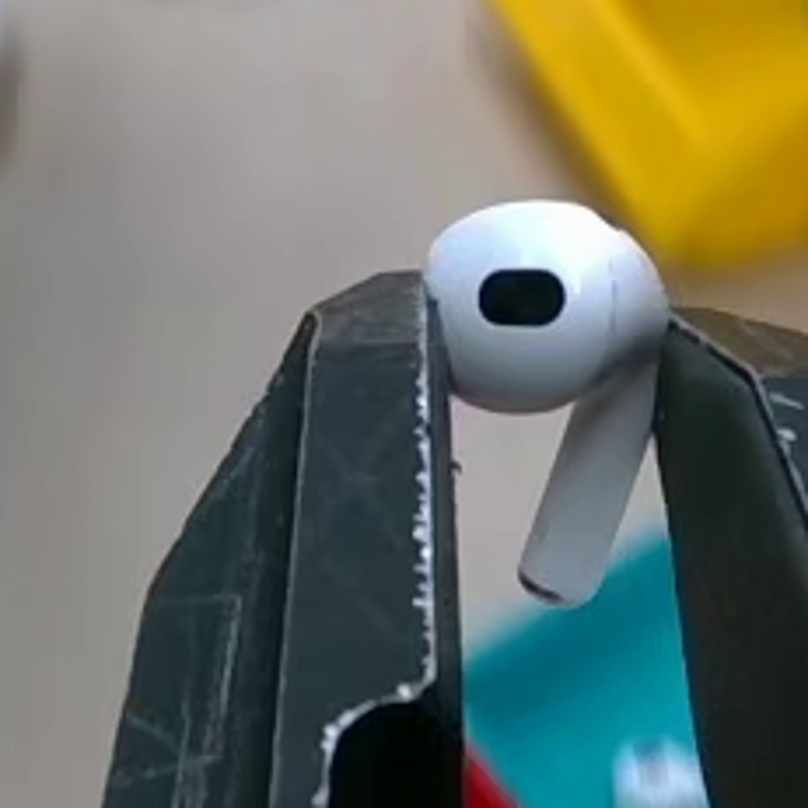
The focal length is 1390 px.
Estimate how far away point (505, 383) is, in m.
0.097
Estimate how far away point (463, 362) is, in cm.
9.7
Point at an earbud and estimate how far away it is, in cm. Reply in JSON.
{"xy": [547, 295], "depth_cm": 9.8}
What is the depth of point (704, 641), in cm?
7.9
